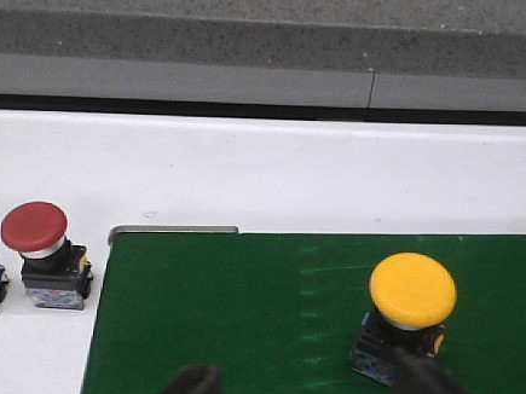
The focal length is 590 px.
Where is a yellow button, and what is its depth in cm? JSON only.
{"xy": [412, 289], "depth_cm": 27.4}
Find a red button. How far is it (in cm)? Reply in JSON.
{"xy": [33, 226], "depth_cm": 35.5}
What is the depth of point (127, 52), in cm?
48.1
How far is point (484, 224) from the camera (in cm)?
47.5
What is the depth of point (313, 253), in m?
0.362
